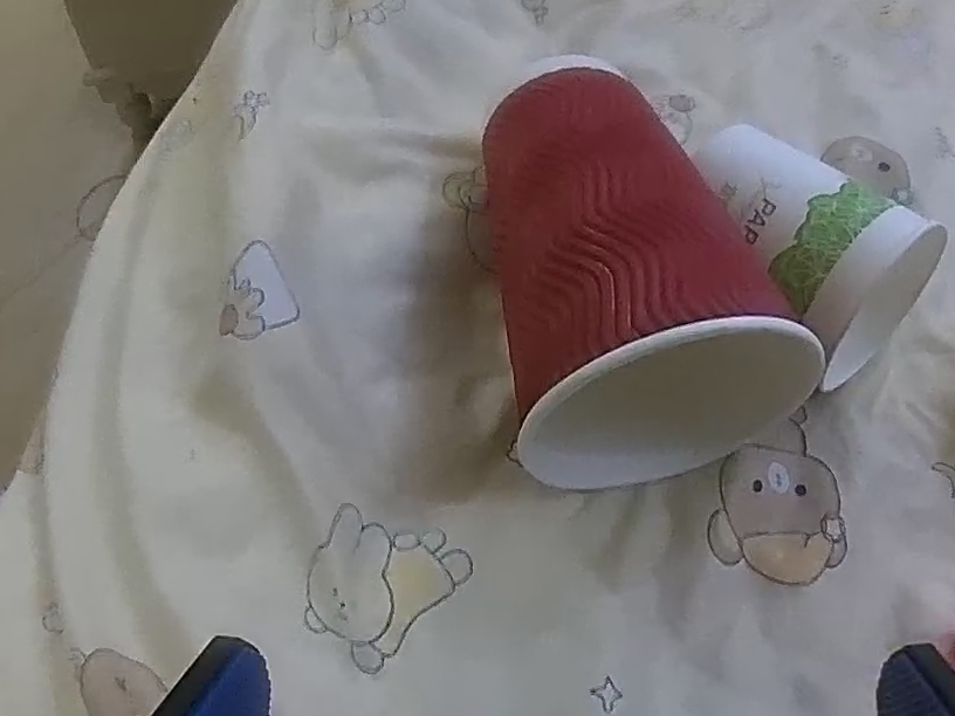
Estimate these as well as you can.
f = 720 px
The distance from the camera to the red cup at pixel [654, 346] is 16 centimetres.
